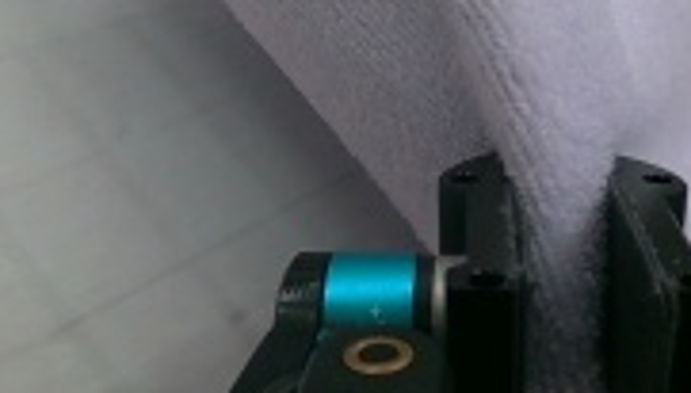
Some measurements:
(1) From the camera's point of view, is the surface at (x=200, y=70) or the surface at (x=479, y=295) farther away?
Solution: the surface at (x=200, y=70)
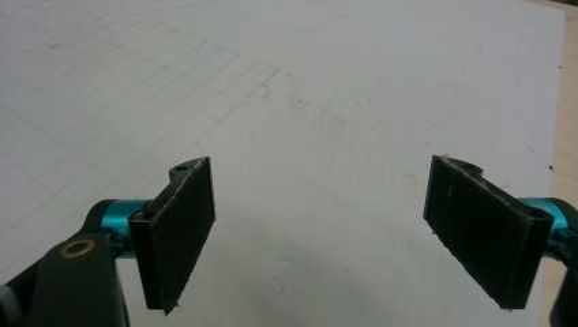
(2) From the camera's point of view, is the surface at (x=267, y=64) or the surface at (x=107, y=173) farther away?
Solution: the surface at (x=267, y=64)
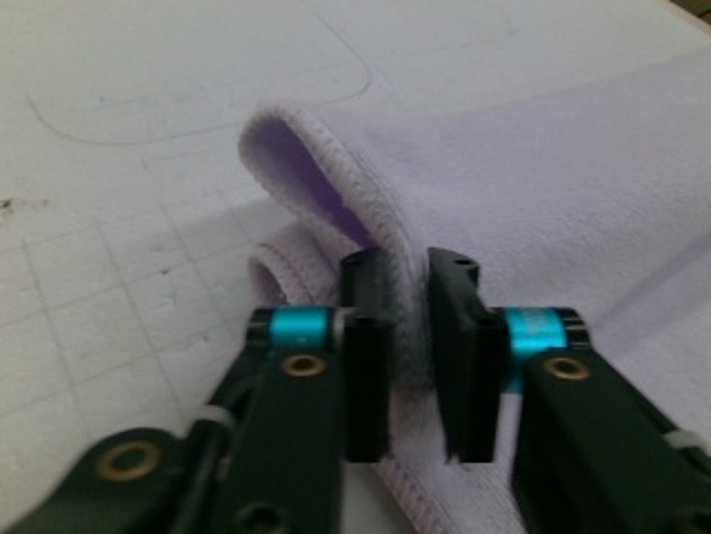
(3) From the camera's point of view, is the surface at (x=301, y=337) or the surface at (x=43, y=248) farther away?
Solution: the surface at (x=43, y=248)
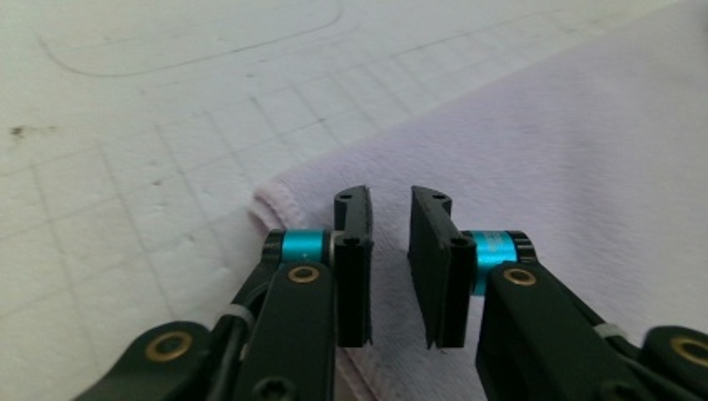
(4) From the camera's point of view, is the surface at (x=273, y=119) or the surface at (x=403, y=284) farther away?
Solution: the surface at (x=273, y=119)
